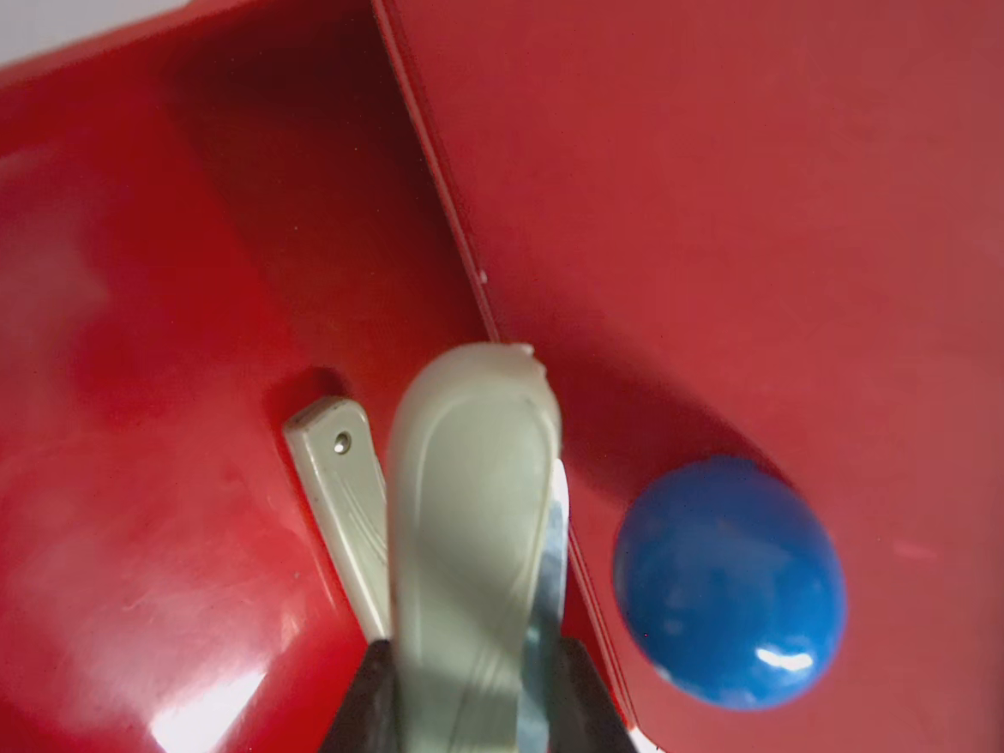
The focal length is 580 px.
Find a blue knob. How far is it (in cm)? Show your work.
Position in the image: (730, 585)
Edge pixels: (638, 645), (822, 527)
Apparent size = √((822 − 638)² + (645 − 527)²) = 219 px
Physical size ≈ 3.1 cm
Distance from the camera = focal length × physical size ÷ apparent size = 580 × 3.1 ÷ 219 = 8.2 cm
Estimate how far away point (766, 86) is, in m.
0.062
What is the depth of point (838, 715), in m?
0.102
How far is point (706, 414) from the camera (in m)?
0.088
